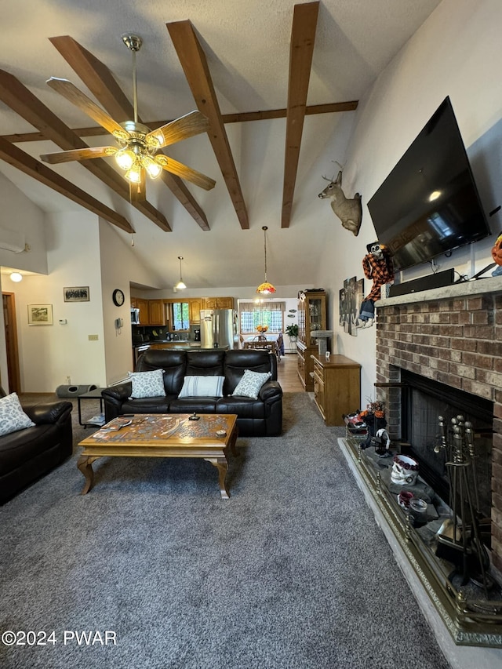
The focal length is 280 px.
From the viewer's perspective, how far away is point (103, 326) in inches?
212

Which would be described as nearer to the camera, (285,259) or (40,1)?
(40,1)

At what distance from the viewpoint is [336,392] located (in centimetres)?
364

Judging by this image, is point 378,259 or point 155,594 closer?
point 155,594

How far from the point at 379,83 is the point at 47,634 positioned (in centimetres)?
462

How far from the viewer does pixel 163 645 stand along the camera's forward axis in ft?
3.98

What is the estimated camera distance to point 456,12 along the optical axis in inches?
64.9

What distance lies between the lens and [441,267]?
1866 mm

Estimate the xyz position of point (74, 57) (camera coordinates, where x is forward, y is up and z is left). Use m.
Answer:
(2.06, 2.07, 1.32)

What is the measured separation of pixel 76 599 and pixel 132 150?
9.14ft

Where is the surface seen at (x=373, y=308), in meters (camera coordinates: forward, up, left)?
(2.80, 0.26, -1.25)

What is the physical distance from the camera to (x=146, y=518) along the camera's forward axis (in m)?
2.01

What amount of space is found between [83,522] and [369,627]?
188cm

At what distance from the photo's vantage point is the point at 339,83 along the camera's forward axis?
2.73 metres

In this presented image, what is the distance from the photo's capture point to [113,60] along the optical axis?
223cm

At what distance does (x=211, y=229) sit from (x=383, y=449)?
5013 millimetres

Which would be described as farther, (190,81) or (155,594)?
(190,81)

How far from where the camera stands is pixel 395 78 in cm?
238

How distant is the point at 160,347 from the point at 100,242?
3.15 metres

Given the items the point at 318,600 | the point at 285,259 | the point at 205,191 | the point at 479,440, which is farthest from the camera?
the point at 285,259

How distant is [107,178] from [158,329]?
4.49m

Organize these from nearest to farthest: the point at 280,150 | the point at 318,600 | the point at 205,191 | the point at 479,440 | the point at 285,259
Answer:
the point at 318,600 < the point at 479,440 < the point at 280,150 < the point at 205,191 < the point at 285,259

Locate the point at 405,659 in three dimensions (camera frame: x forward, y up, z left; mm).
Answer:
(1148, -1355, -645)
